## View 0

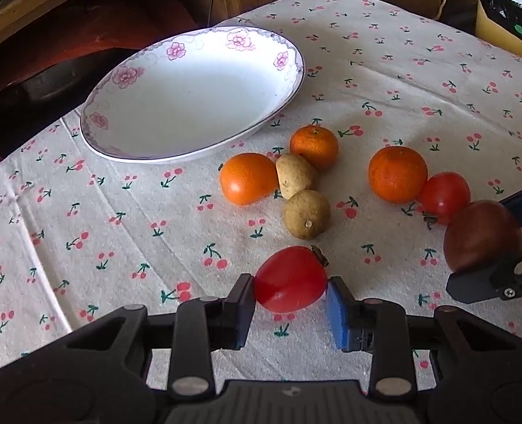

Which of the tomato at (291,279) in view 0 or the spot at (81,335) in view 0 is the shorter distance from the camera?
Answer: the spot at (81,335) in view 0
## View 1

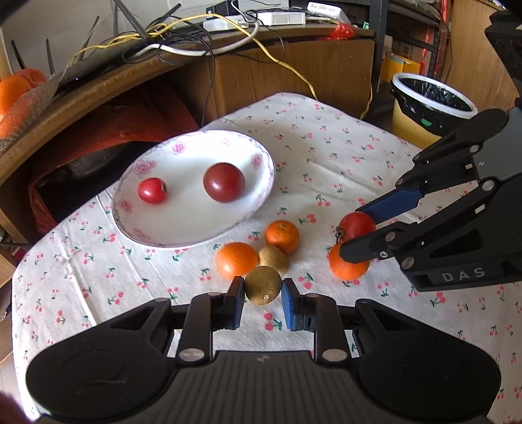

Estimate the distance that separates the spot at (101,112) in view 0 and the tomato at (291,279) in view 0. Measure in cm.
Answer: 21.5 centimeters
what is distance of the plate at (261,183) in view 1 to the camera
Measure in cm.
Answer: 24.7 centimeters
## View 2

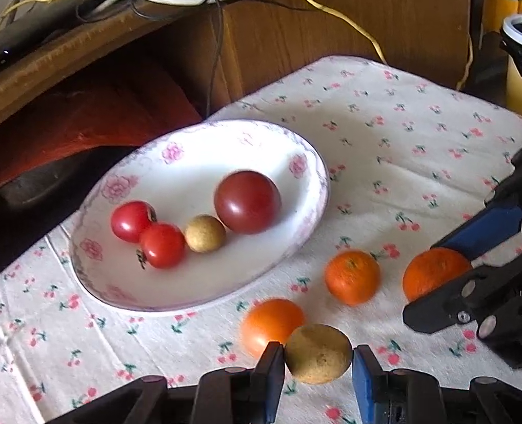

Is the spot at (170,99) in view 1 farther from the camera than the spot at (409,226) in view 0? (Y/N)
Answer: Y
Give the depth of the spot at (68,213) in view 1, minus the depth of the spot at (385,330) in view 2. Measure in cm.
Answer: 11.5 centimeters
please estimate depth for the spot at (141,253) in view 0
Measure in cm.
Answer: 19.8 centimeters
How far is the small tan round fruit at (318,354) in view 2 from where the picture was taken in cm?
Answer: 14.1 centimeters
